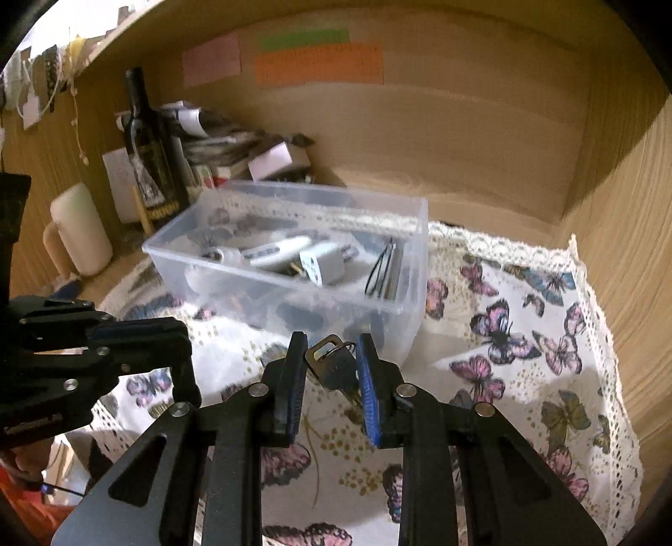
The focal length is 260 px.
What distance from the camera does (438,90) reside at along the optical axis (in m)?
0.260

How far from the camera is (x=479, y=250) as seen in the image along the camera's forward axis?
0.992 ft

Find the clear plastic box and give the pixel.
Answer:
(414, 269)

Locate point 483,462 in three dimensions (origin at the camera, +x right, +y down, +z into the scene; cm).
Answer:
(4.0, 4.7, 4.5)

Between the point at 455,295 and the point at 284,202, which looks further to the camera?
the point at 284,202

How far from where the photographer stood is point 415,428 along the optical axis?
0.061 m

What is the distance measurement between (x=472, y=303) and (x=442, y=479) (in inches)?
9.15

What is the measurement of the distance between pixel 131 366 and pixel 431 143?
403mm

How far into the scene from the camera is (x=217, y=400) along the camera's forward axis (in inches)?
6.83

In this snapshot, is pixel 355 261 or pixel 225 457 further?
pixel 355 261

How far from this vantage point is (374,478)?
0.130m

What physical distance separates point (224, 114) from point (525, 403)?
0.585 metres

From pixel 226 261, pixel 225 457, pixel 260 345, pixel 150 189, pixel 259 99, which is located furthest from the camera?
pixel 259 99

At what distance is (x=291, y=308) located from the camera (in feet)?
0.605

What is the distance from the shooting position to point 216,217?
318 millimetres

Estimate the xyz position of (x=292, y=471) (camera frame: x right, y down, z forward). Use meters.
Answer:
(-0.024, 0.127, 0.135)

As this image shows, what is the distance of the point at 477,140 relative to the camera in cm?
28.3

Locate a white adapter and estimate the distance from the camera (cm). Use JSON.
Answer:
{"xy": [321, 263], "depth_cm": 24.2}

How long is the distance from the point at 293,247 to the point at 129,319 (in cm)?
21.2
